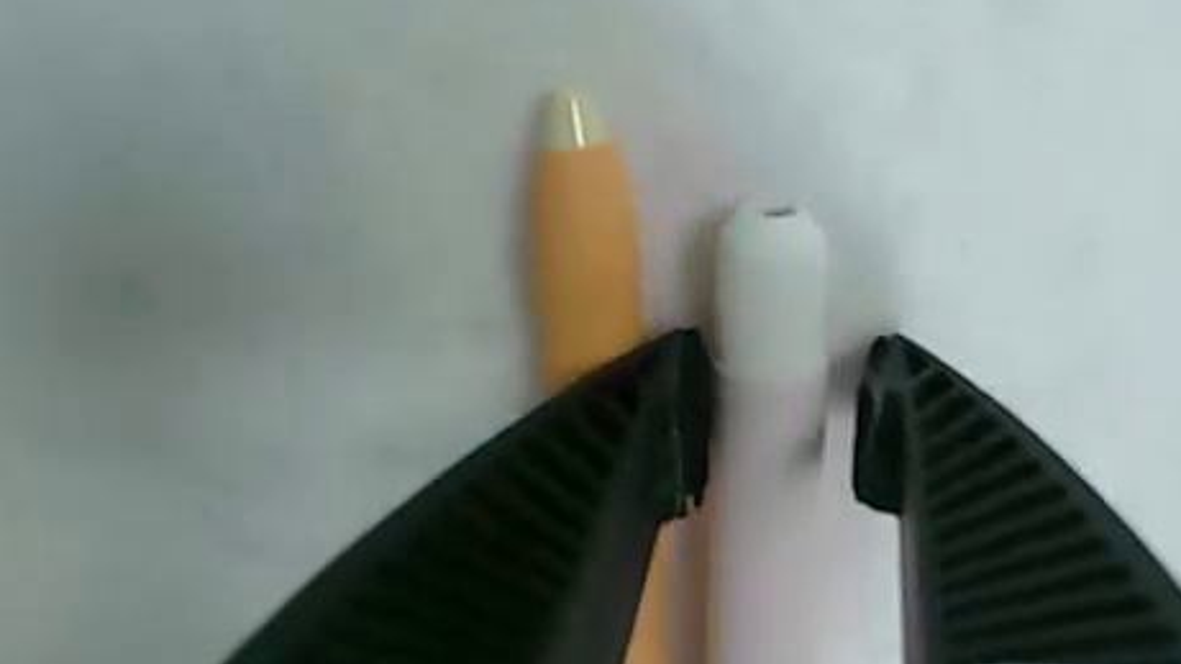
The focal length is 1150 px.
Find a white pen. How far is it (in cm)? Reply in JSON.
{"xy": [772, 249], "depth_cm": 12.8}
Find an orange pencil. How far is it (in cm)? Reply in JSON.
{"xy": [585, 219], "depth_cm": 12.5}
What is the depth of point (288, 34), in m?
0.12
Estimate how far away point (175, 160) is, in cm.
12.5
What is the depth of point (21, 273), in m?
0.13
